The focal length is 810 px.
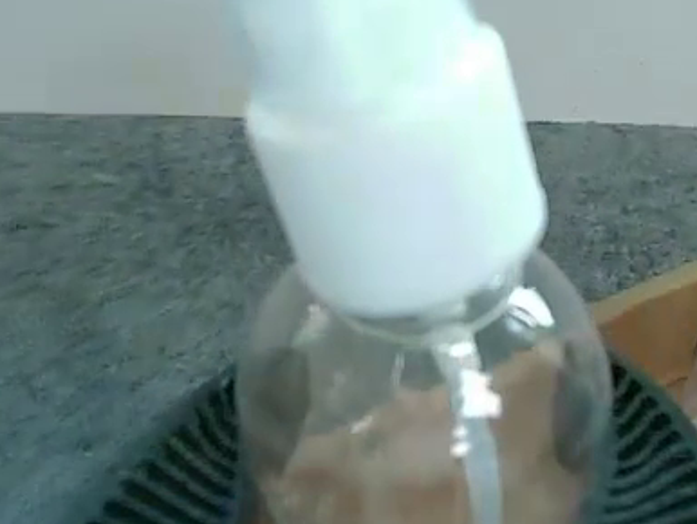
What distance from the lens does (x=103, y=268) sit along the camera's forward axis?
27.1cm

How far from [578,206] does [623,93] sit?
6.1 centimetres

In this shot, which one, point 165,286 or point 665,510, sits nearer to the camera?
point 665,510

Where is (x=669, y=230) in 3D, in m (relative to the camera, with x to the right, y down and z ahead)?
(0.111, -0.011, 0.274)

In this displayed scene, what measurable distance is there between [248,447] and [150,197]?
207 mm

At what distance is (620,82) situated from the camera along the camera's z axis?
0.309m

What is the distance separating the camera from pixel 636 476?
9.6 centimetres

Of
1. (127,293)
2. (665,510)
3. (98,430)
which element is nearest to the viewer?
(665,510)

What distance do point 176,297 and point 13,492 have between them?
7.1cm

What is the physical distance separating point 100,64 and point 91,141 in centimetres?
3.0

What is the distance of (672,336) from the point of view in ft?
0.705

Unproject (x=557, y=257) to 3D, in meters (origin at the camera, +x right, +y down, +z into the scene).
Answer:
(0.069, -0.001, 0.267)

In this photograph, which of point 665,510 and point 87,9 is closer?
point 665,510

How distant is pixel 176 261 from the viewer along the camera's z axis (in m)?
0.272

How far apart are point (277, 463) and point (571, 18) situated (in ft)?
0.791

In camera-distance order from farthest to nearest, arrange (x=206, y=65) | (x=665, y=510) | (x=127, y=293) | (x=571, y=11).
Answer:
(x=206, y=65)
(x=571, y=11)
(x=127, y=293)
(x=665, y=510)

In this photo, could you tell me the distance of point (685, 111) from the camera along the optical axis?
315mm

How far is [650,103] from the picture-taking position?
0.315 meters

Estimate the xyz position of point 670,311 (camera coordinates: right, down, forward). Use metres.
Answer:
(0.084, 0.013, 0.207)

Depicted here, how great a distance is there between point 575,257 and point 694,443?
176 mm

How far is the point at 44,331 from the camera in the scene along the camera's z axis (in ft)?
0.830

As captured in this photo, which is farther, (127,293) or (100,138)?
(100,138)

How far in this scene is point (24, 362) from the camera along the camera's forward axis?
24.4cm
